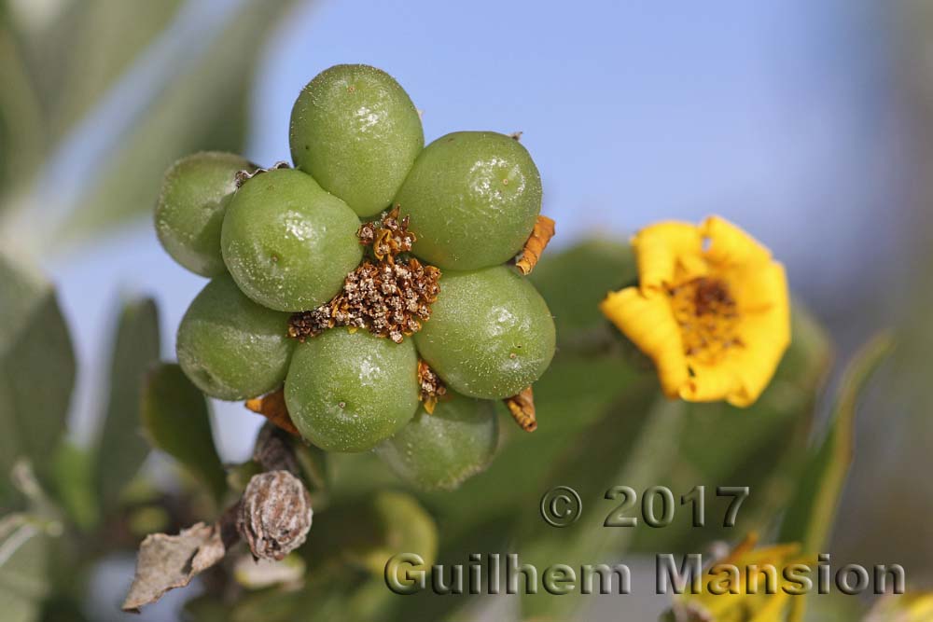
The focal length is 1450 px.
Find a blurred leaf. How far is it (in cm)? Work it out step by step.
Location: (126, 401)
Endpoints: (107, 511), (145, 298)
Apparent size = sqrt((145 - 107)^2 + (511 - 298)^2) = 216 px
True size: about 1.4 cm
Distance = focal length * true size / apparent size = 1450 * 1.4 / 216 = 9.4 cm
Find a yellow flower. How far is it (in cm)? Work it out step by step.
Location: (706, 310)
Endpoints: (658, 224), (755, 399)
Apparent size = sqrt((755 - 658)^2 + (399 - 224)^2) = 200 px
True size: about 1.2 cm
Distance = focal length * true size / apparent size = 1450 * 1.2 / 200 = 8.7 cm
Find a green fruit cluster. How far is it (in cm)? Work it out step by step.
Location: (324, 247)
Endpoints: (197, 154), (495, 419)
Apparent size = sqrt((495 - 197)^2 + (419 - 154)^2) = 399 px
True size: about 2.0 cm
Distance = focal length * true size / apparent size = 1450 * 2.0 / 399 = 7.3 cm
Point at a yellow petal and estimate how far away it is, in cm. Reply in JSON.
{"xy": [650, 332], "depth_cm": 8.5}
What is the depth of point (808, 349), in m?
0.099
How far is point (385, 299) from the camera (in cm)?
7.2
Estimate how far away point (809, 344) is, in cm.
10.0
